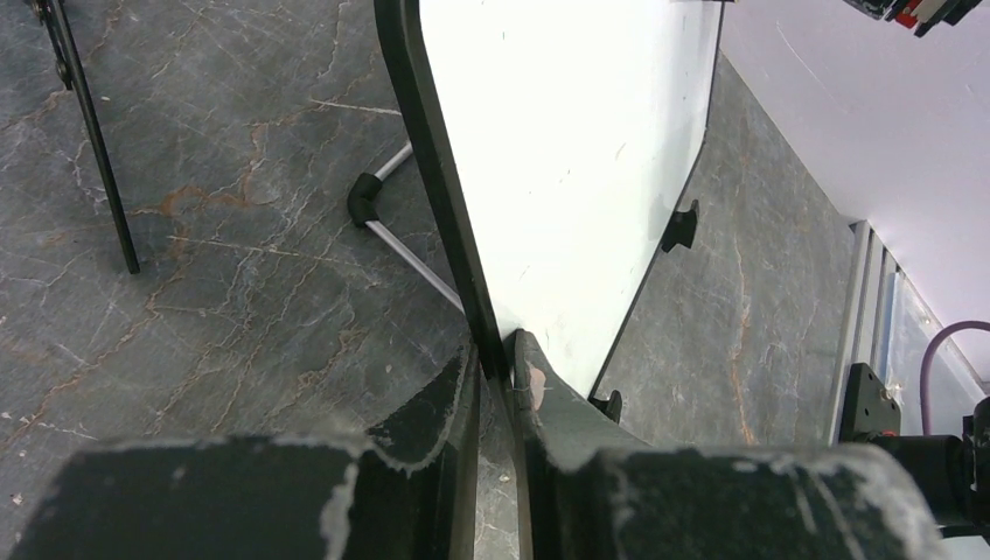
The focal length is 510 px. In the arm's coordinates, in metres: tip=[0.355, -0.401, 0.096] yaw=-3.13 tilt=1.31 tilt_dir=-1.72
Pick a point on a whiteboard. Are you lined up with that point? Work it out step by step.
Whiteboard: at (572, 81)
Going straight down, the gripper lands at: (397, 389)
Offset right in the picture ≈ -0.004 m
Offset up in the picture ≈ 0.059 m
Picture right, in the arm's axes = (cos(yaw), sin(yaw)) = (cos(-3.13), sin(-3.13)) = (-1.000, -0.012)
Picture up, in the arm's axes = (-sin(yaw), cos(yaw)) = (0.012, -1.000)
Move = offset right × picture right + offset up × picture up = -0.004 × (-1.000, -0.012) + 0.059 × (0.012, -1.000) = (0.005, -0.059) m
New position = tip + move = (0.355, -0.401) + (0.005, -0.059) = (0.360, -0.460) m
Length of the move = √(0.005² + (-0.059)²) = 0.059 m
Lined up (within 0.02 m)? 0.059 ≥ 0.02, so no
